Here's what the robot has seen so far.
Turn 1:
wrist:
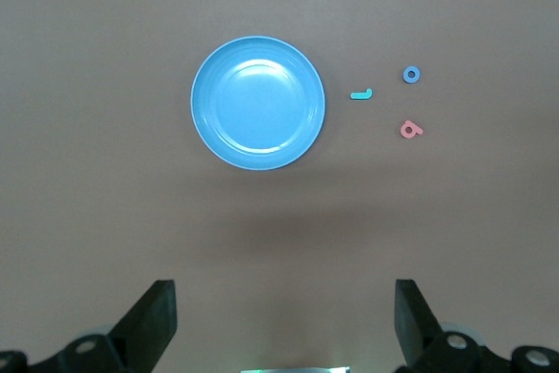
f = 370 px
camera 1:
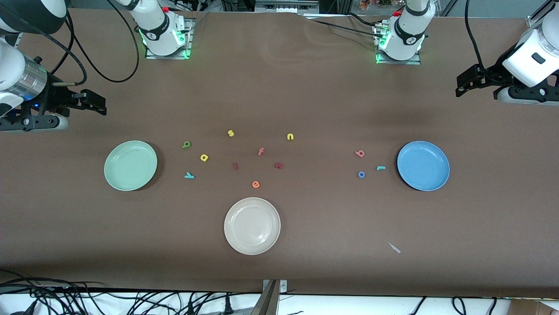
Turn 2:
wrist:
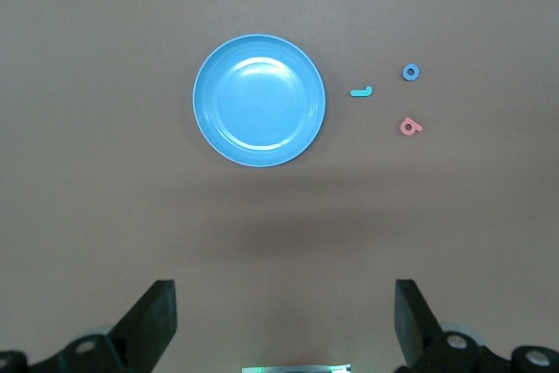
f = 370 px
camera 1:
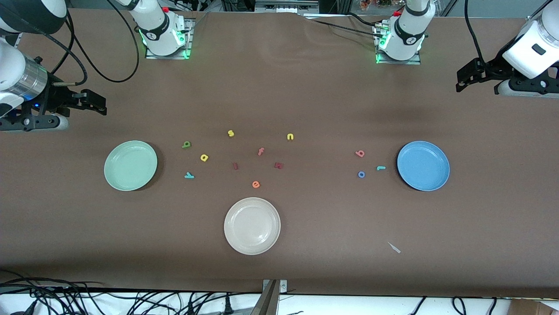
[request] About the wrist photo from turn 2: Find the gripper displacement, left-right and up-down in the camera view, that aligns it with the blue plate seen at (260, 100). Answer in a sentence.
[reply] Lining the jaws up with the blue plate seen at (260, 100) requires a translation of 67 mm left and 97 mm up.
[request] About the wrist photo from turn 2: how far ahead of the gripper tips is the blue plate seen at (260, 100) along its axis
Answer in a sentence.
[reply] The along-axis distance from the fingertips to the blue plate seen at (260, 100) works out to 420 mm.
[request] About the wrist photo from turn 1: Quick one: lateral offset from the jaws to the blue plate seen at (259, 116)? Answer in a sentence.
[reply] The left-right offset of the blue plate seen at (259, 116) with respect to the end effector is 69 mm left.
